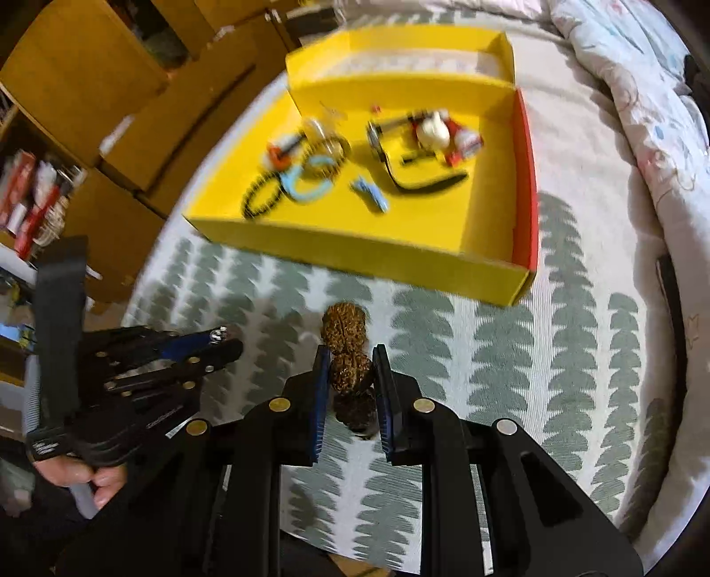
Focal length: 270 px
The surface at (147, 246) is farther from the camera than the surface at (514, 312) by 764mm.
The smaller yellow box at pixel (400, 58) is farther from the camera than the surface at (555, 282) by 149mm.
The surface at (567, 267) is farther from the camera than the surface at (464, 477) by 126mm.
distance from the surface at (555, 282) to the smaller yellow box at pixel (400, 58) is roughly 396mm
